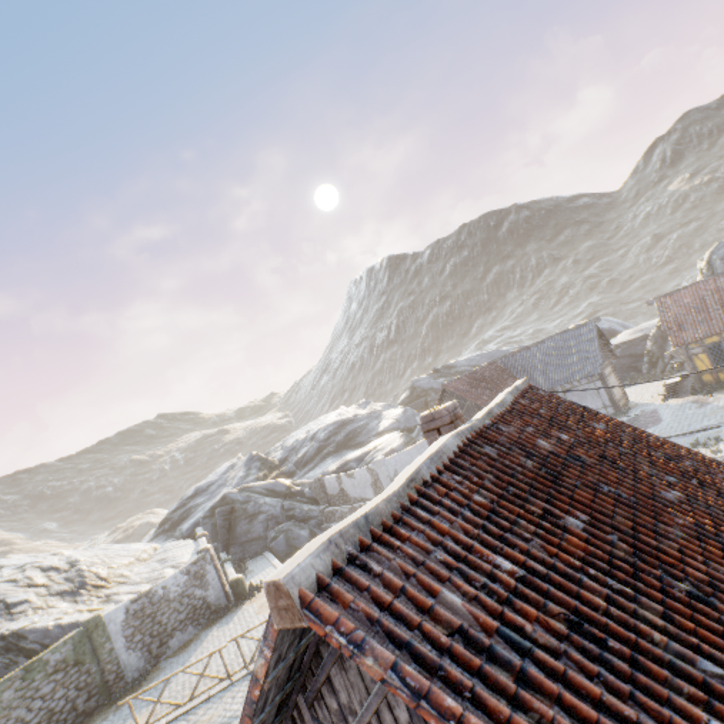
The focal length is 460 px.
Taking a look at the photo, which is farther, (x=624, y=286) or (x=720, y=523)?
(x=624, y=286)

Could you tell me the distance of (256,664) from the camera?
10.1ft

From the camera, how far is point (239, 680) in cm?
1452

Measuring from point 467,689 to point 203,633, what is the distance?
865 inches

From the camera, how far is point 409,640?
8.91 ft

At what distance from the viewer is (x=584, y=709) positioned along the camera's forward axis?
261 centimetres

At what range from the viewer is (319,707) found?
3770 mm

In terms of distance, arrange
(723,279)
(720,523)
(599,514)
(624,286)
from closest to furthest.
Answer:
(599,514)
(720,523)
(723,279)
(624,286)

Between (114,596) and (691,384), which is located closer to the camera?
(114,596)

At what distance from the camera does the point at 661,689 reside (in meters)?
2.93

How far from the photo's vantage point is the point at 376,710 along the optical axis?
11.3 ft

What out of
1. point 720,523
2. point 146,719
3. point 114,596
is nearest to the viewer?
point 720,523

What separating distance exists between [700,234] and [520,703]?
96.4 m

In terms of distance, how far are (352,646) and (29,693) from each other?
19.8 metres

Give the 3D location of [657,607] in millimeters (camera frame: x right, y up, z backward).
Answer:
(2410, -2021, -3707)

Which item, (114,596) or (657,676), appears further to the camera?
(114,596)

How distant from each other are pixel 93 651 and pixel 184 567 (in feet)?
16.0

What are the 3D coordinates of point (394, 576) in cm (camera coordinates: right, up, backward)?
(24, -158, -328)

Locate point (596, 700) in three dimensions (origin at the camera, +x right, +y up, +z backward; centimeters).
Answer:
(142, -207, -272)

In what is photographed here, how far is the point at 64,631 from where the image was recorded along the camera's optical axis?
18.3m

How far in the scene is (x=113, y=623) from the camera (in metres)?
18.0

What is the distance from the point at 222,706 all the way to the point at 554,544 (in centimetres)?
1416

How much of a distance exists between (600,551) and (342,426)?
41.6 m
